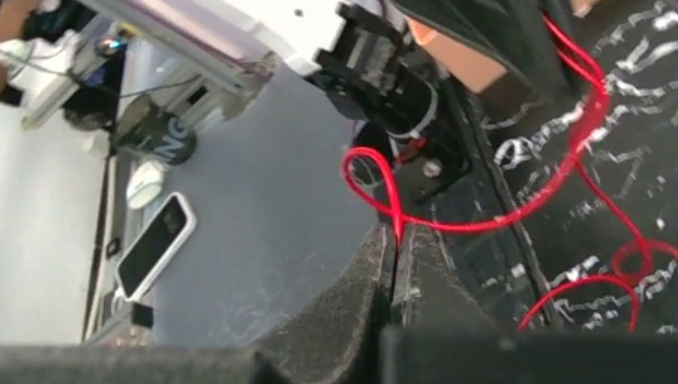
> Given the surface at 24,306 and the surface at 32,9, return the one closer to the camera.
surface at 32,9
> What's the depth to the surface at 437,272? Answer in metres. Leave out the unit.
0.11
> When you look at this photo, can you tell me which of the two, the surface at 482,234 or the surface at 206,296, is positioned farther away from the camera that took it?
surface at 206,296
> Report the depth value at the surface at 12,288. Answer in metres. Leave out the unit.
2.50
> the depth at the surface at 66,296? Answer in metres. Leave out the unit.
2.65
